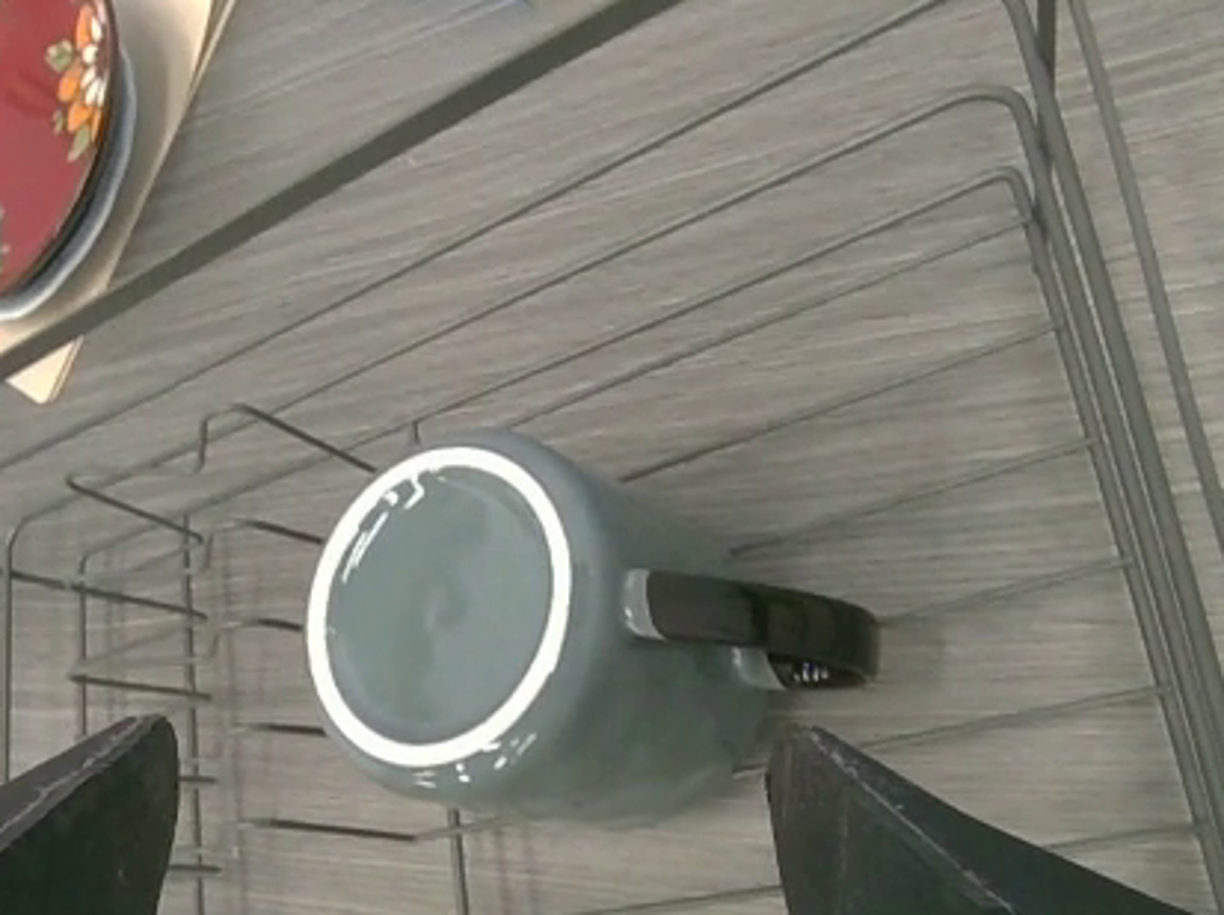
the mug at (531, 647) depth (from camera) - 23.8 centimeters
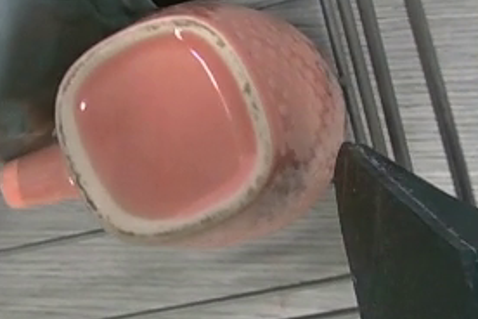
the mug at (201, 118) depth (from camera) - 13.1 centimeters
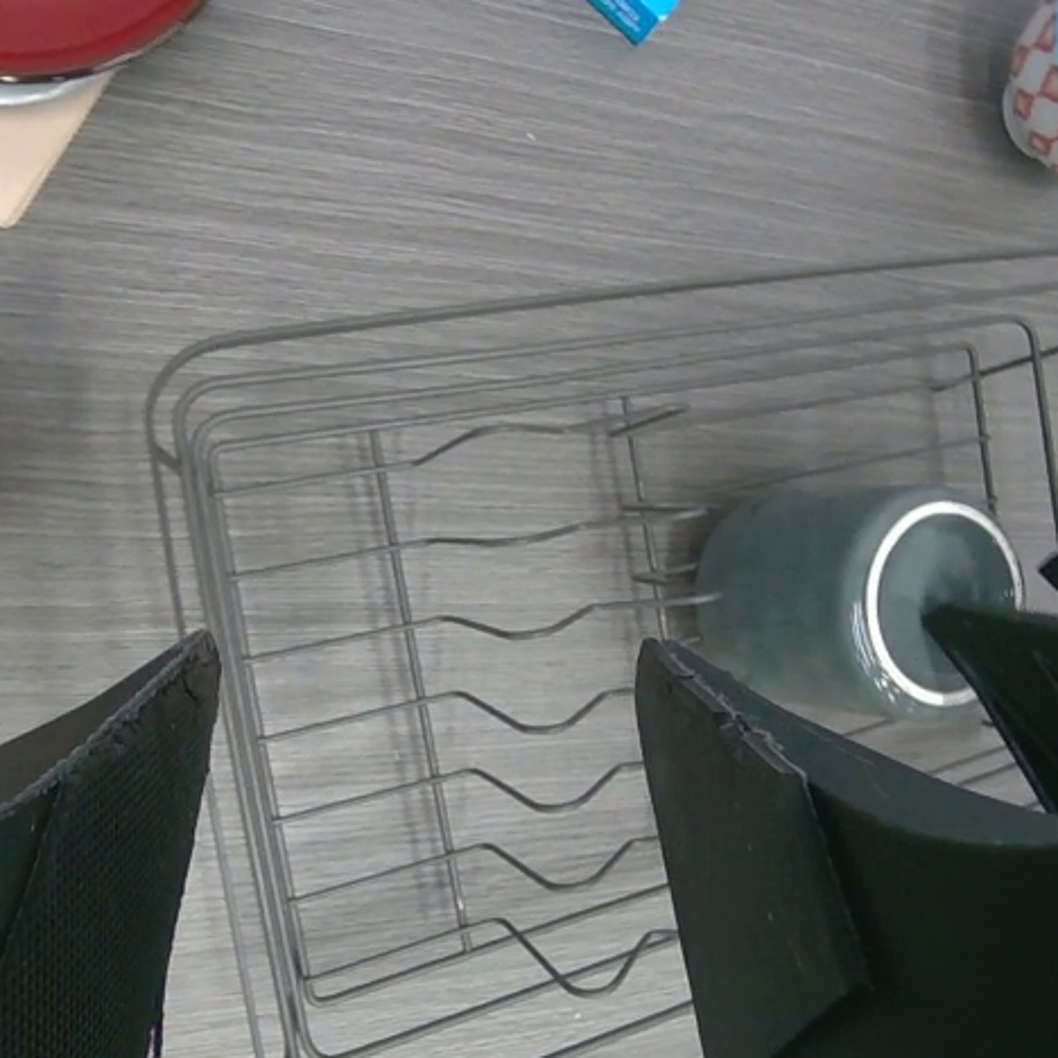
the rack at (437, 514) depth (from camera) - 36.2 centimeters
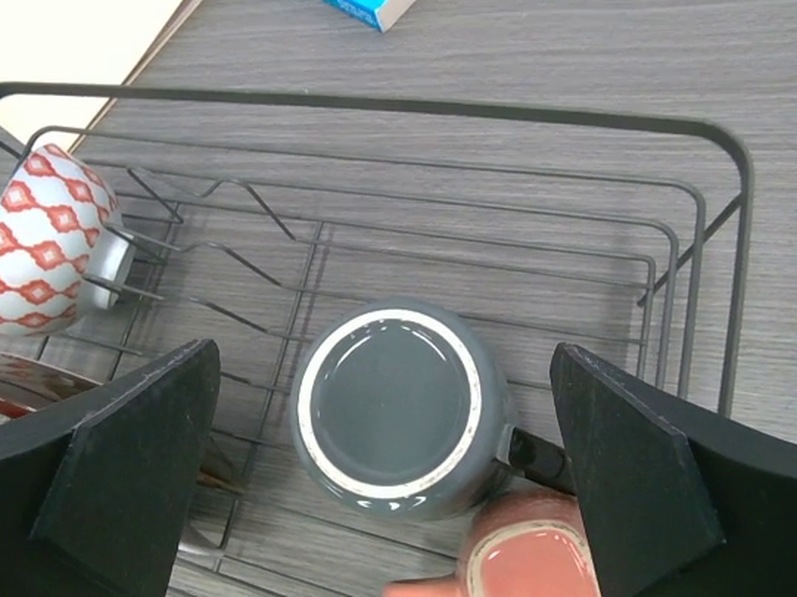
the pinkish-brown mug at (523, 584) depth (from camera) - 18.2 centimeters
